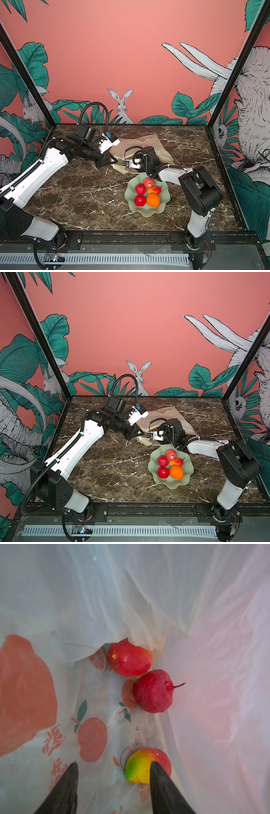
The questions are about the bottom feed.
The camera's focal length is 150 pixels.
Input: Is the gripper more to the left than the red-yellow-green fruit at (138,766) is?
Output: yep
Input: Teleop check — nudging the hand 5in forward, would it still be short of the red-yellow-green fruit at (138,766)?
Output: nope
